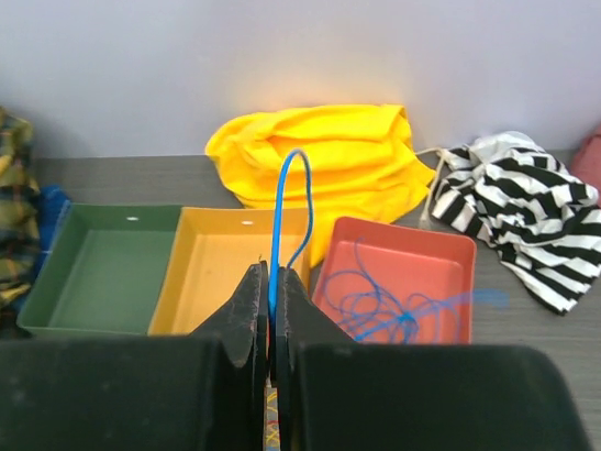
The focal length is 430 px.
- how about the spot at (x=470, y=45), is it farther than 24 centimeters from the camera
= Yes
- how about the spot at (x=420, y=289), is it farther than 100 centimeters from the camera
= No
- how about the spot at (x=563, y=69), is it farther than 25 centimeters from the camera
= Yes
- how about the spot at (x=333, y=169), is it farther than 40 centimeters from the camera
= Yes
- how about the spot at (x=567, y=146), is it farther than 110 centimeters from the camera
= No
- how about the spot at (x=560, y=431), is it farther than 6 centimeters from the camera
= No
